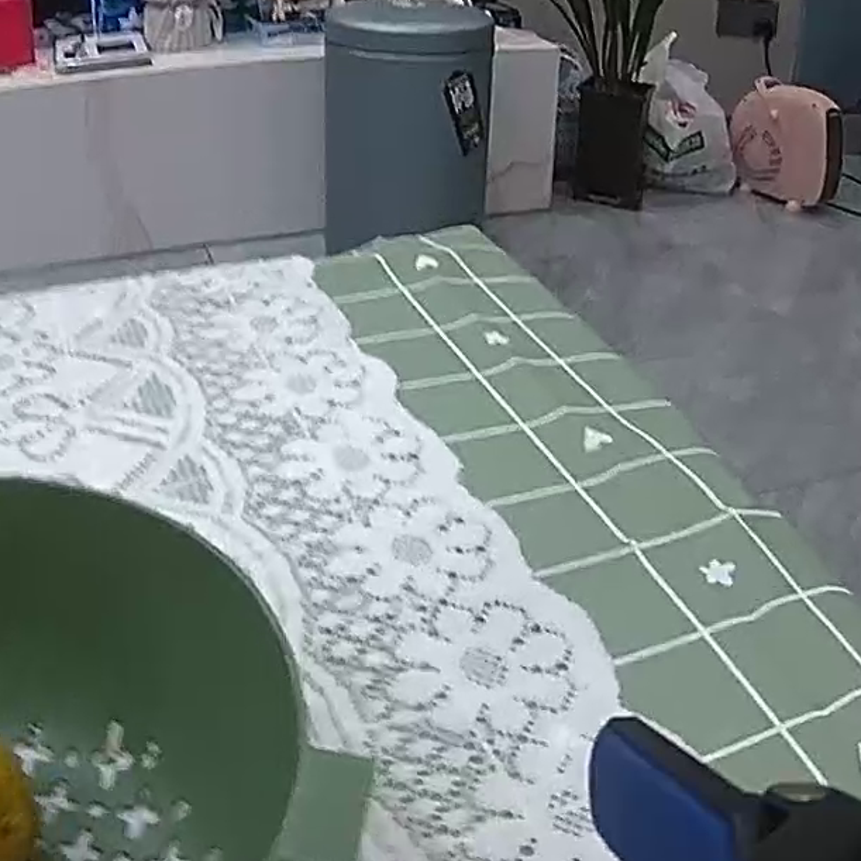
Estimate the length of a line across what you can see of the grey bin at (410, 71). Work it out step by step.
Real size ≈ 23.5 cm
Edge pixels: (326, 125), (488, 128)
Apparent size = sqrt((488 - 326)^2 + (128 - 125)^2) = 162 px
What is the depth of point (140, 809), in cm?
29.6
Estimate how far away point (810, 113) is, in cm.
174.5
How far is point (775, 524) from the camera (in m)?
0.396
